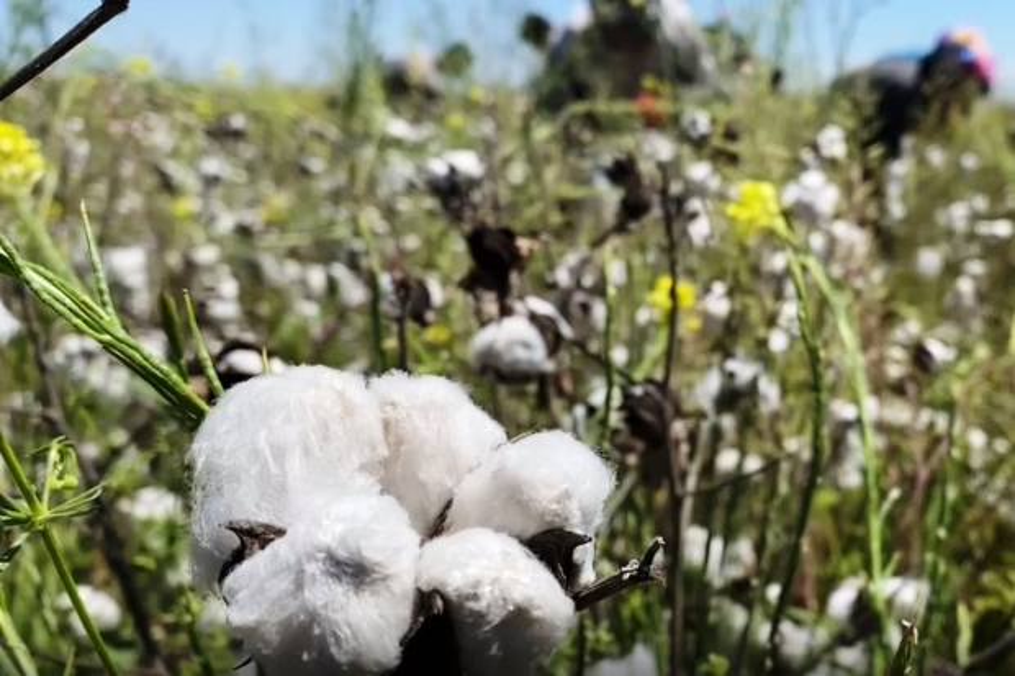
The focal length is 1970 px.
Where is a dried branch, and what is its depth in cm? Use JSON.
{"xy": [622, 580], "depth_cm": 46.8}
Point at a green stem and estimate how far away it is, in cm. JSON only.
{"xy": [814, 447], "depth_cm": 68.5}
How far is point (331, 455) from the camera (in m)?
0.467
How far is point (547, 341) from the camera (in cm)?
83.7
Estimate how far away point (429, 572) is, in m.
0.449
